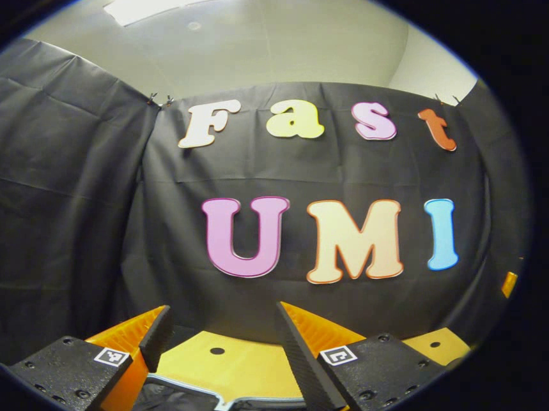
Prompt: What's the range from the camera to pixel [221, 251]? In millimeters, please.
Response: Approximately 690mm.

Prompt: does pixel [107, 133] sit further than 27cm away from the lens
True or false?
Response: True.

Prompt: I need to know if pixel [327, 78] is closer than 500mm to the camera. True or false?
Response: False.

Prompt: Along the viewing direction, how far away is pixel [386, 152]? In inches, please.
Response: Its depth is about 27.7in.

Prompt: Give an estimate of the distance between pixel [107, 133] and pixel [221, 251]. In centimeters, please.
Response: Roughly 76.1cm.

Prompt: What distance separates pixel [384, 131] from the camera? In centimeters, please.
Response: The depth is 73.9cm.

